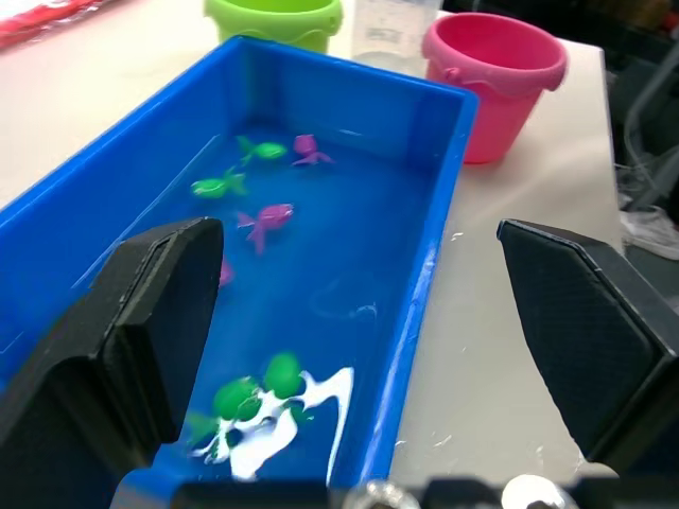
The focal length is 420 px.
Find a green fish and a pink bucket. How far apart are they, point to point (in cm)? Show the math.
Green fish: at (210, 188), depth ≈ 28.8 cm
Pink bucket: at (510, 71), depth ≈ 29.5 cm
Difference across the image ≈ 22.8 cm
Depth difference = 29.5 − 28.8 = 0.7 cm
Distance = √(difference across the image² + depth difference²) = √(22.8² + 0.7²) = 22.8 cm
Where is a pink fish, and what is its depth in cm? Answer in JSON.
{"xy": [305, 145], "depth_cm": 32.9}
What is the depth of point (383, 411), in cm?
14.5
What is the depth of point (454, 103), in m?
0.292
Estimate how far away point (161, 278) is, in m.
0.064
